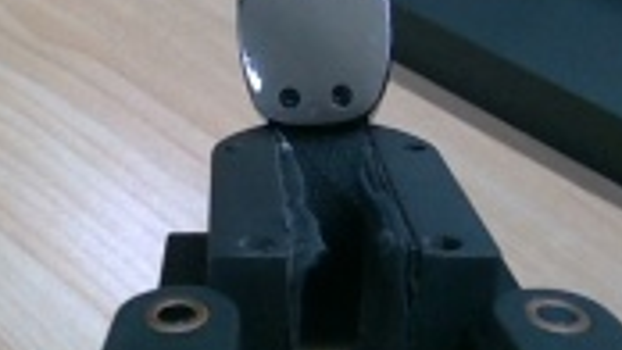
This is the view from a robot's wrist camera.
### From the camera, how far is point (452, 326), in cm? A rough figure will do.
Around 8 cm.

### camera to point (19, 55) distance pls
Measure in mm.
About 304 mm.

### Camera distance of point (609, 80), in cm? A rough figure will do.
It's 30 cm away.

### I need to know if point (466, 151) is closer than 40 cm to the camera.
Yes

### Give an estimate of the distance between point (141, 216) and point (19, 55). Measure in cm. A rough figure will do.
Roughly 10 cm.

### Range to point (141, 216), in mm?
It's roughly 260 mm from the lens.

